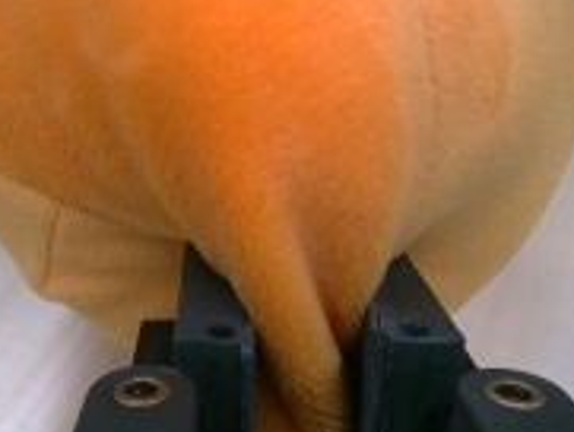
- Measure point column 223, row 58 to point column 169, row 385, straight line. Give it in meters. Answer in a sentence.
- That's roughly 0.036 m.
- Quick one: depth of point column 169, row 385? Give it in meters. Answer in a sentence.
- I'd say 0.071 m.
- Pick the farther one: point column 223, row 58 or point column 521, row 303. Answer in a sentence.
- Point column 521, row 303 is more distant.
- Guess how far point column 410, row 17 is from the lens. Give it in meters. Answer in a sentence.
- It's roughly 0.082 m from the lens.
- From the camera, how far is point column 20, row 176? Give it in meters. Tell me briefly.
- 0.092 m from the camera.
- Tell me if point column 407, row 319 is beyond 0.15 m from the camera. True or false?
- false
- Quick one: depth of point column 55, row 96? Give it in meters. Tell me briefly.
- Roughly 0.086 m from the viewpoint.
